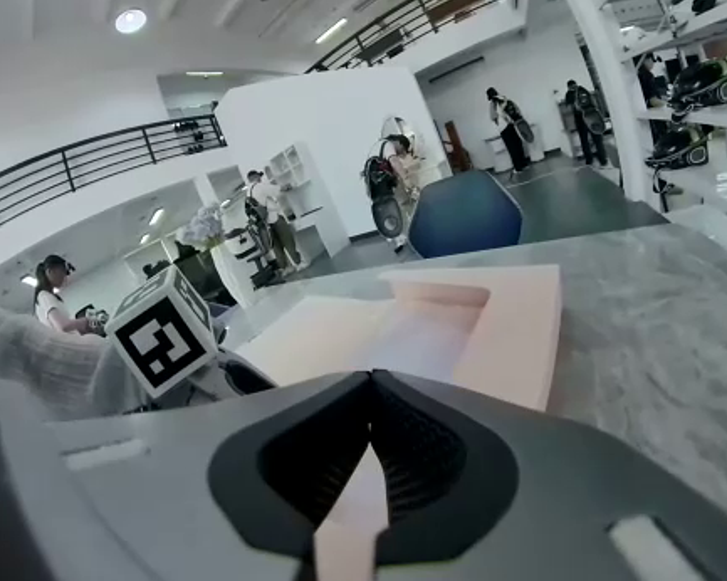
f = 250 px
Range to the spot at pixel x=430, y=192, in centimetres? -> 96.0cm
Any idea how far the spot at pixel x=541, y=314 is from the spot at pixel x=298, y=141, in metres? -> 4.329m
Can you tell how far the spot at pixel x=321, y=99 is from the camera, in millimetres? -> 3067mm
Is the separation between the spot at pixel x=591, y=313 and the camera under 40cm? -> yes
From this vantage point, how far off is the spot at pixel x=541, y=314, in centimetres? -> 18.0cm
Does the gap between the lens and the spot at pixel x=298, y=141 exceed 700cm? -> no
